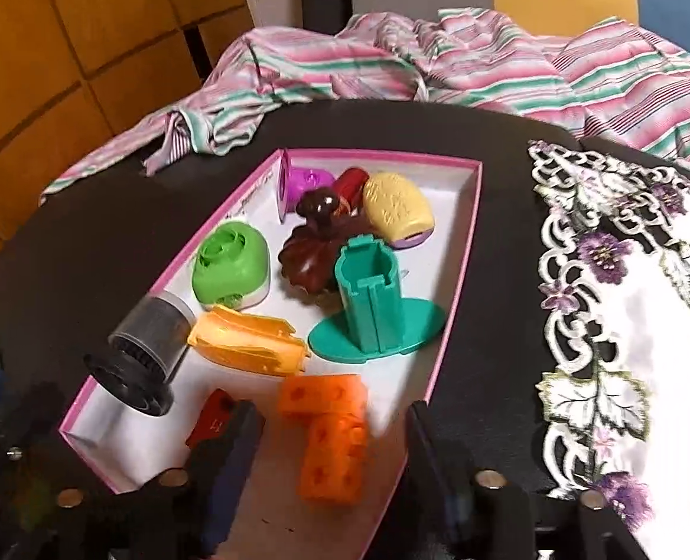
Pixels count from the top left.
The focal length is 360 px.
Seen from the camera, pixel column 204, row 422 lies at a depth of 16.5 centimetres.
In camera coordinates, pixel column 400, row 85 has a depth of 49.0 centimetres.
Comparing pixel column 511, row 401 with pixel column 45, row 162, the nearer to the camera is pixel column 511, row 401.
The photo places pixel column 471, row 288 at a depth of 21.3 centimetres.
